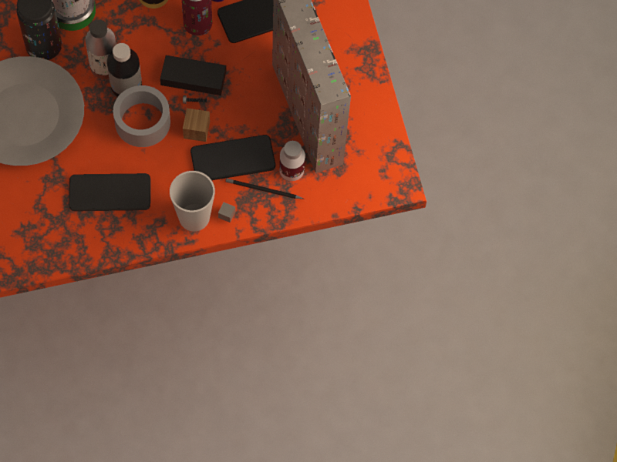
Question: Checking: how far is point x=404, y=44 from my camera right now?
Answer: About 13.4 ft.

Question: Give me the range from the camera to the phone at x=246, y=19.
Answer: It's 10.6 ft away.

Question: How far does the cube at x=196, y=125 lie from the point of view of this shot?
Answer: 10.2 ft.

